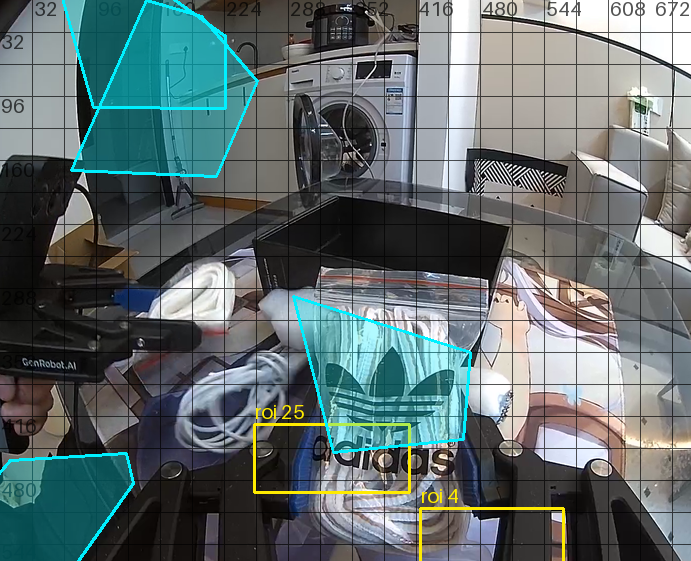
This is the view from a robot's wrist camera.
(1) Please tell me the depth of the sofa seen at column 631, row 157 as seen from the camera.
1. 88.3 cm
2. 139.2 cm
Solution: 1
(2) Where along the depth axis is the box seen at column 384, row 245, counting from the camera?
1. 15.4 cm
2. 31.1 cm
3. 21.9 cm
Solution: 2
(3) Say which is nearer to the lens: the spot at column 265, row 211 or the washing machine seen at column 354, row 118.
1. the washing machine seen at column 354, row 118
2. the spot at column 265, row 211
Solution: 2
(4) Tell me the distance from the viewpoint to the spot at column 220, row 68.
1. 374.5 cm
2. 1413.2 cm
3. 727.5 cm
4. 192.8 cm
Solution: 4
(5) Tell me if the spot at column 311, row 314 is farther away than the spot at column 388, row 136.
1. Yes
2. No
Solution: 2
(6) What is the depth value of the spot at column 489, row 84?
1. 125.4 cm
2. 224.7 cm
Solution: 1
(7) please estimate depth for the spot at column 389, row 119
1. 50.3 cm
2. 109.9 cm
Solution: 2
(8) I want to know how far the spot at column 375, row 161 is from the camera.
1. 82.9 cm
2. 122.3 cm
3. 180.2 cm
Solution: 2
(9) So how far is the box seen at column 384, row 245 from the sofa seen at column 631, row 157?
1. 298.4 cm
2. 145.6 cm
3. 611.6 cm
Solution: 2
